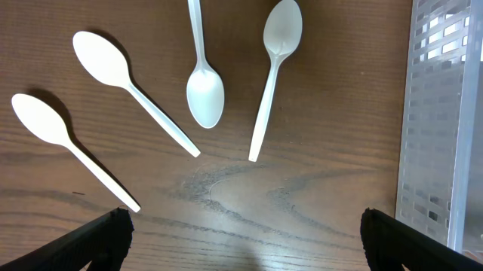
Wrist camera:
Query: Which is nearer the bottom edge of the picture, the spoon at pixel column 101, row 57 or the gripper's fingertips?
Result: the gripper's fingertips
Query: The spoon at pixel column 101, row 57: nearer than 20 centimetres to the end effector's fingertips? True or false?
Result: false
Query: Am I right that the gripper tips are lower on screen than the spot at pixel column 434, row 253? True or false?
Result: false
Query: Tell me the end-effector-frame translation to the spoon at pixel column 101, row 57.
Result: left by 14.3 centimetres, then up by 3.5 centimetres, then forward by 18.4 centimetres
